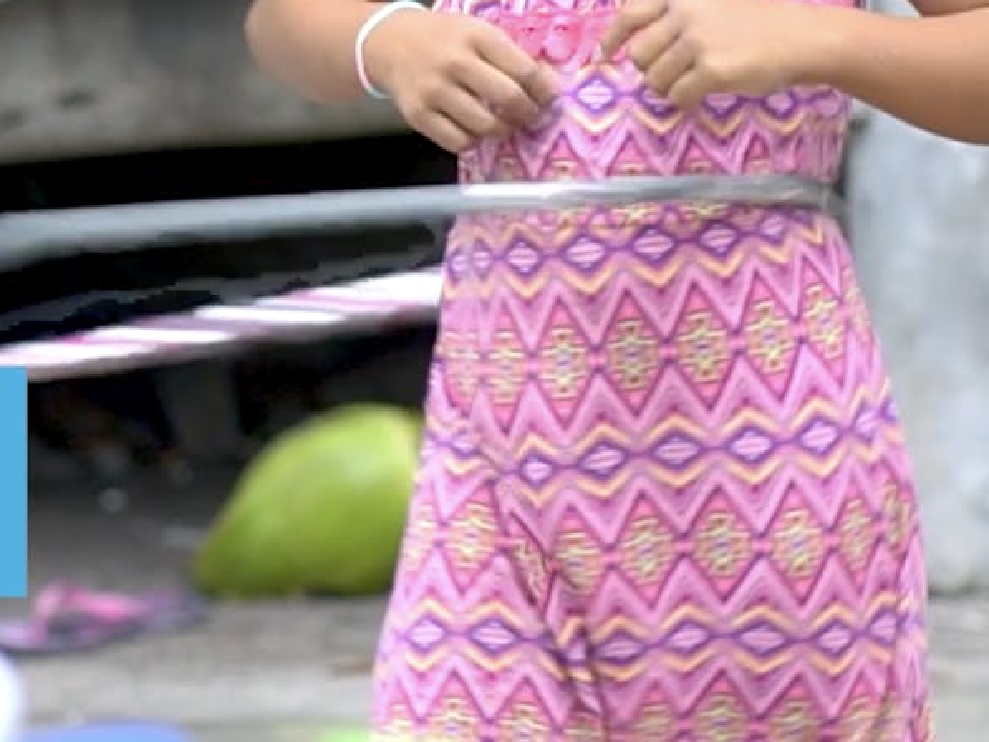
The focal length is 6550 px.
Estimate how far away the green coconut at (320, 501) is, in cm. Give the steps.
Opposite edges: (197, 549), (400, 549)
Real size ~ 31.4 cm
Size in the image = 400 - 197 = 203 px
Distance = focal length * real size / size in the image = 6550 * 31.4 / 203 = 1013.2 cm
